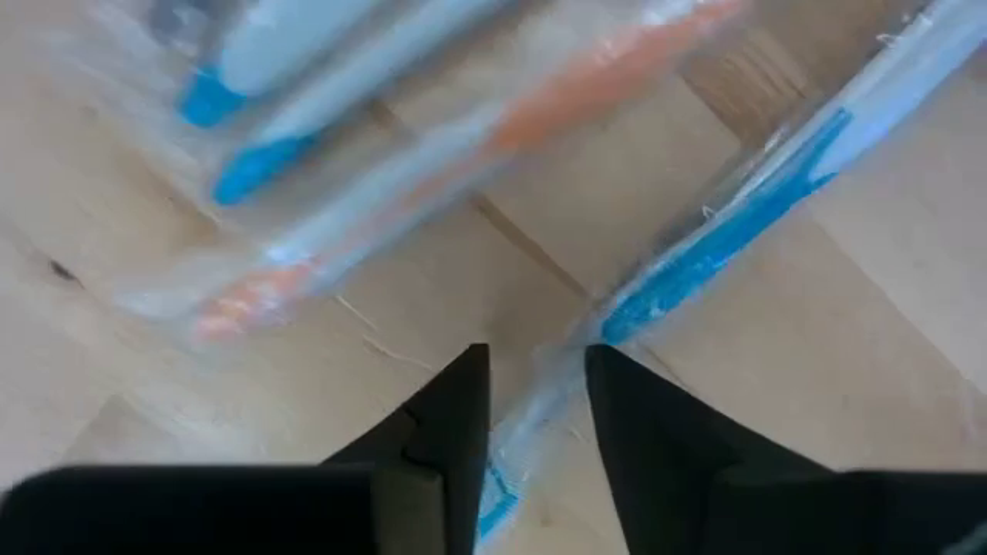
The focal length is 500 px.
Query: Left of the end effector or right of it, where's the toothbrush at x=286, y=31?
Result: Left.
